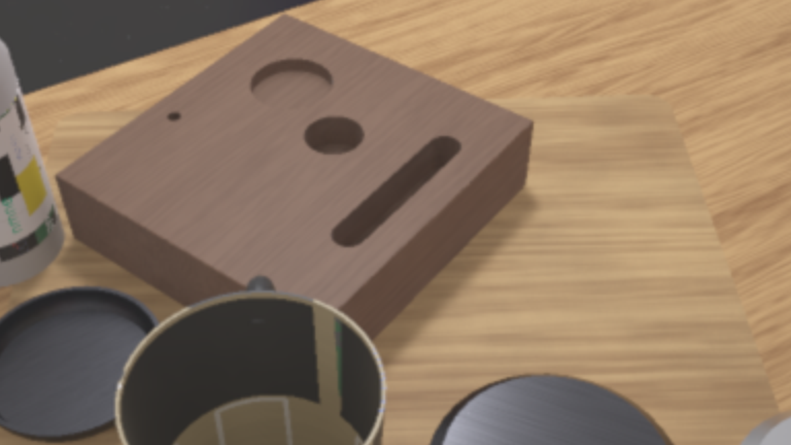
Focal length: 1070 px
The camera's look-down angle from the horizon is 44°.
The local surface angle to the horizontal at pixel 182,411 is 86°.
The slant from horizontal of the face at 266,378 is 86°.
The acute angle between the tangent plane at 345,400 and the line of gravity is 4°.
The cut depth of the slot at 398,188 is 0.019m.
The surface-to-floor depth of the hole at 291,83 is 0.007m.
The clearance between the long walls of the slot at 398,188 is 0.015m.
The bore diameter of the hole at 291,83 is 0.040m.
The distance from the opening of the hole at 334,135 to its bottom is 0.016m.
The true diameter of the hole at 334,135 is 0.028m.
